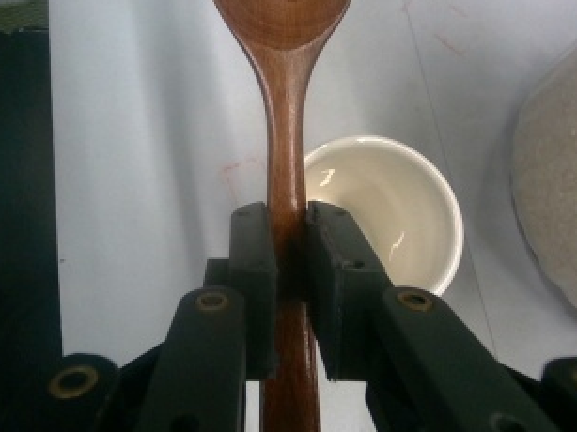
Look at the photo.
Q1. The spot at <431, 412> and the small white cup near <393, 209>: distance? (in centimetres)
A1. roughly 12.1 cm

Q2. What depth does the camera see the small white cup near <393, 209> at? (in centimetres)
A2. It's about 16.9 cm away.

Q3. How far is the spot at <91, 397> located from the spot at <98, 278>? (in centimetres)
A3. Estimated: 14.8 cm.

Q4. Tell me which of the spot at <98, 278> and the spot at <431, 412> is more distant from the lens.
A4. The spot at <98, 278> is more distant.

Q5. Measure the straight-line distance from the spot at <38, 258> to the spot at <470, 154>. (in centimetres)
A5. About 27.1 cm.

